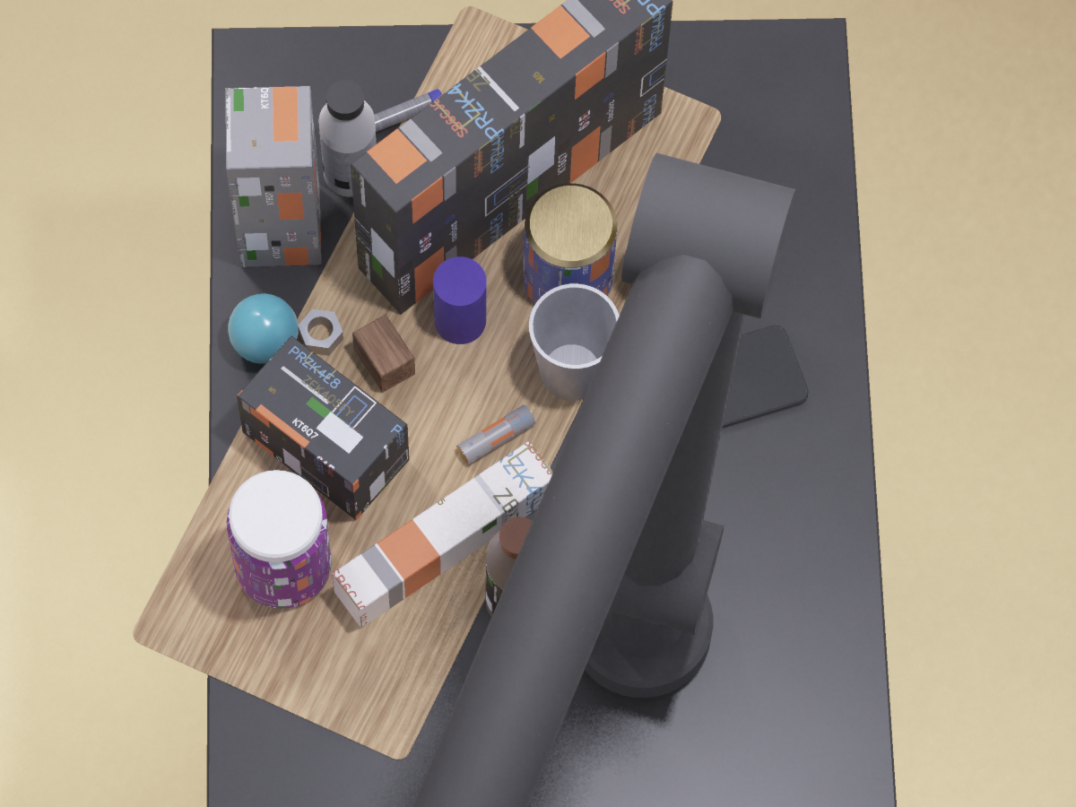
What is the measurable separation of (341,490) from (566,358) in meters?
0.227

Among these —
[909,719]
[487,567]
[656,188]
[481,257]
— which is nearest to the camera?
[656,188]

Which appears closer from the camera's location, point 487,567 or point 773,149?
point 487,567

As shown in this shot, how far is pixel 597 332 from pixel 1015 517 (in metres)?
0.955

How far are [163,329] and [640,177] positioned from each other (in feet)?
3.056

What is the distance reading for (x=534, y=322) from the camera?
9.531ft

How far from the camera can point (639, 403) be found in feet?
7.450

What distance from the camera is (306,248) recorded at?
9.794ft

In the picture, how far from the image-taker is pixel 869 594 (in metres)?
2.920

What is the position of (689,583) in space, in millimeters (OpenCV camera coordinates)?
(112, 133, 2707)

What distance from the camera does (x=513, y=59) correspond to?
286.2 centimetres

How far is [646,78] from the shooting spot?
9.770 ft

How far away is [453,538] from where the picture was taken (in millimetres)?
2882

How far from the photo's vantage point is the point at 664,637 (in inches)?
111.21

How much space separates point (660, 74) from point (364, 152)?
25.1cm

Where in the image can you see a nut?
[316,320]

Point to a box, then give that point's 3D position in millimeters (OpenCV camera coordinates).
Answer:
(507,139), at (-24, -206, 2860)

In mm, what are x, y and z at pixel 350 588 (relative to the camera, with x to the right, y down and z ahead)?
(-147, 145, 2865)
